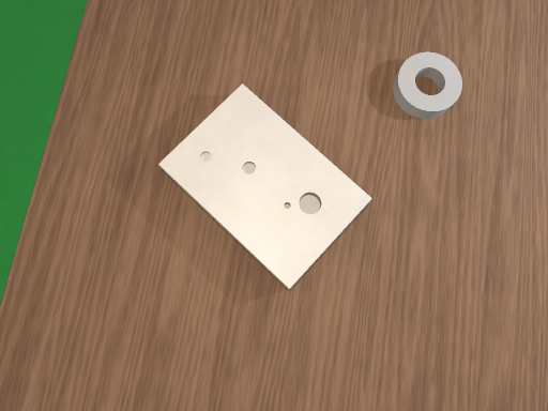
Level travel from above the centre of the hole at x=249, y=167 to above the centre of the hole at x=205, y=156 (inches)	2 in
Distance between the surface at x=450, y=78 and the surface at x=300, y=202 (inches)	8 in
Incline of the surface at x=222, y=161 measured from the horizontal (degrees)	0°
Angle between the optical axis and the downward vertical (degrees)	11°
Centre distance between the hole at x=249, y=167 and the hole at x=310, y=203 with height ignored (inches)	3 in
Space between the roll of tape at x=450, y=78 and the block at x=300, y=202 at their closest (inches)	4 in
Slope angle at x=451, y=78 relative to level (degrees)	1°
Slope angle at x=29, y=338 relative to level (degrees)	0°
